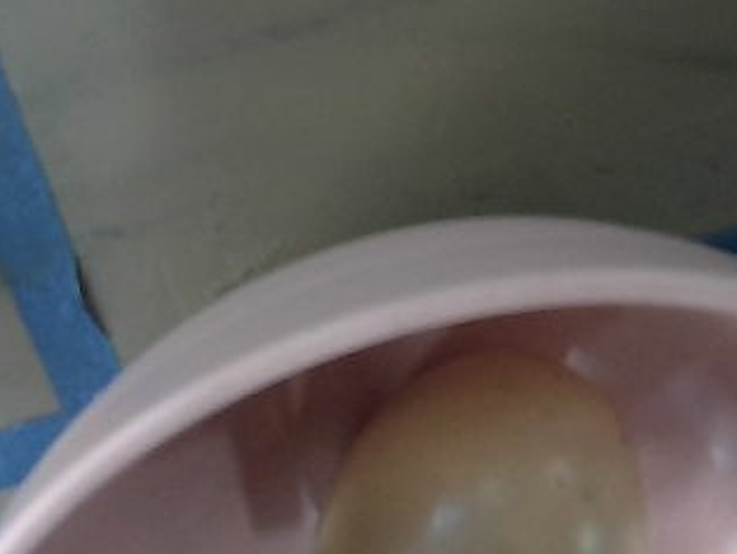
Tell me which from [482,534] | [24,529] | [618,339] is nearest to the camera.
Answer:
[24,529]

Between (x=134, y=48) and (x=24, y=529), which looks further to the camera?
(x=134, y=48)

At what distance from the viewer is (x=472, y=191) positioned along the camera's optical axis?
150 mm

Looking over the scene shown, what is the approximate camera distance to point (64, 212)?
0.465 feet

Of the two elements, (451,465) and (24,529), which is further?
(451,465)

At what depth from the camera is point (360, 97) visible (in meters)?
0.141

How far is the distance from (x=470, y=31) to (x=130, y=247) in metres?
0.053

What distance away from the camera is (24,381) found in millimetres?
151

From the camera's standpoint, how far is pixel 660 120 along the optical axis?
0.150m

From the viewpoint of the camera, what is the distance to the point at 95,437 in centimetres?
9.8

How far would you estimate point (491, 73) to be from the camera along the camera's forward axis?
0.143m

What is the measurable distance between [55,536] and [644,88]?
9.5 centimetres

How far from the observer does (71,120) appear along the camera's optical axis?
0.137 meters

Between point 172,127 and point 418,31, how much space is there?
34 millimetres

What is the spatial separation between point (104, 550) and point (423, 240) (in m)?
0.058

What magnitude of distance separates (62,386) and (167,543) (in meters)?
0.026

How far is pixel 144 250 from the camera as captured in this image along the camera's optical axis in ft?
0.477

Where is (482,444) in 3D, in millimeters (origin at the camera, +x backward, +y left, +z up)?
(-131, -14, -20)

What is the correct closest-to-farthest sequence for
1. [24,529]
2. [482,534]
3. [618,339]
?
[24,529], [482,534], [618,339]

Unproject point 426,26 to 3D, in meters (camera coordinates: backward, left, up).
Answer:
(-0.139, -0.007, 0.032)

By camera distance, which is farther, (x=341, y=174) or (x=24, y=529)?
(x=341, y=174)

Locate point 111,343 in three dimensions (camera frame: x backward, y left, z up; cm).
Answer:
(-15.0, 3.5, -0.9)
